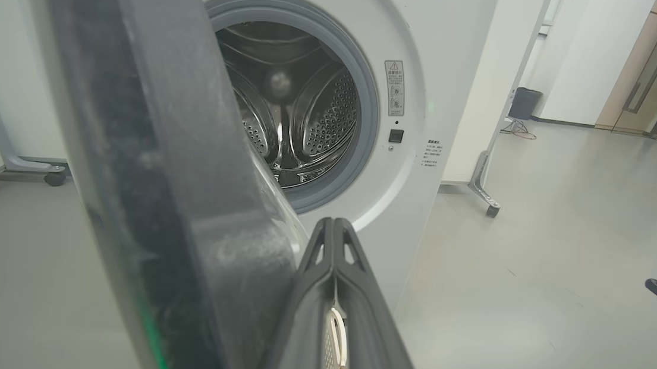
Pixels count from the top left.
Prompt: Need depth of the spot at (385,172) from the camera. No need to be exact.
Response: 51 cm

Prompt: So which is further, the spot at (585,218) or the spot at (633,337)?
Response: the spot at (585,218)

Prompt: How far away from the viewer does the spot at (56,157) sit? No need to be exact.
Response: 106 cm

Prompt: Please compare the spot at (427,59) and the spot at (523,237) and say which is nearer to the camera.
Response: the spot at (427,59)

